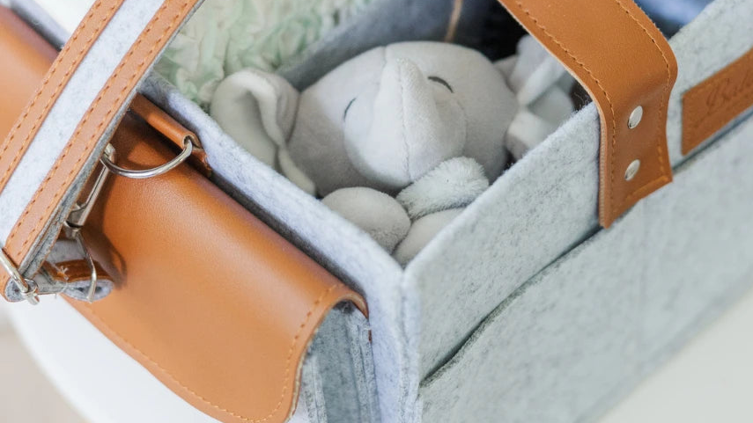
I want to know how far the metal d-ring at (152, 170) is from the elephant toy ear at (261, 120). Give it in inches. 2.8
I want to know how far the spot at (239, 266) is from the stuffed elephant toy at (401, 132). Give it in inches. 3.7
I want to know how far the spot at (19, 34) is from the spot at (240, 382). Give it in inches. 6.9
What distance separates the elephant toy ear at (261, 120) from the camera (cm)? 71.1
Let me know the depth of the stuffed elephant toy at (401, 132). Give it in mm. 684
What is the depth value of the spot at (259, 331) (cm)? 62.3
